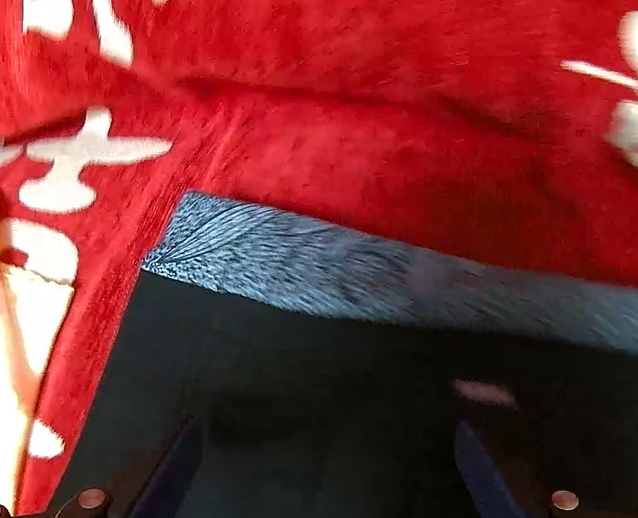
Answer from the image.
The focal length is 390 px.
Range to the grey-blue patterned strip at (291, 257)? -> 148 millimetres.
